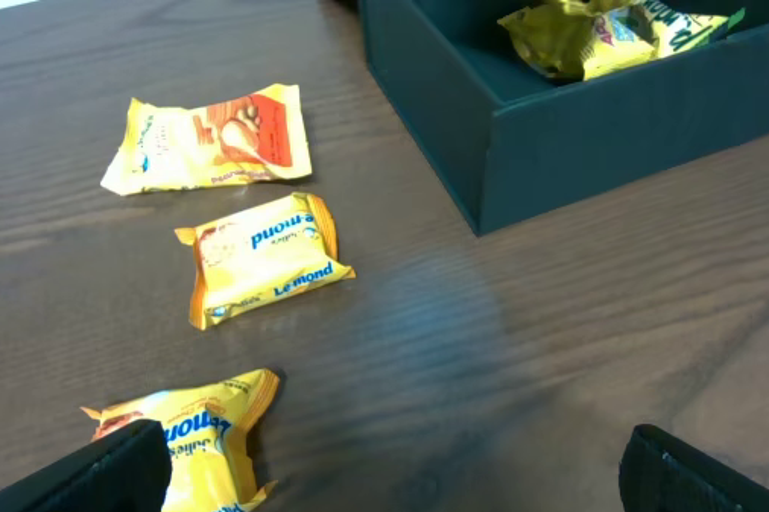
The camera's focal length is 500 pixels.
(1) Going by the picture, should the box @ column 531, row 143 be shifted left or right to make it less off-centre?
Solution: left
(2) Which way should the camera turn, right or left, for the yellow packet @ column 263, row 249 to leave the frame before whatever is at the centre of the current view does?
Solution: right
